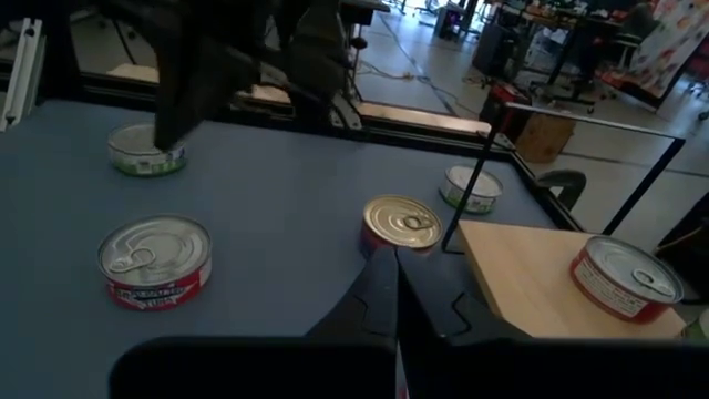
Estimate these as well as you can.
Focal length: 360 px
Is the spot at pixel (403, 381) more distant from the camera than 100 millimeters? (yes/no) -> yes
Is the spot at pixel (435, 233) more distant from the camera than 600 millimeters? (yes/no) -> no
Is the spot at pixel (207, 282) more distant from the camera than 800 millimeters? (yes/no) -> no
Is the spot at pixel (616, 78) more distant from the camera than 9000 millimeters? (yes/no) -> no
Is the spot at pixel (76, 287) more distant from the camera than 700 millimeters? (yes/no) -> no
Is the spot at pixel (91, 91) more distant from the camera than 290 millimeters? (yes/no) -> yes
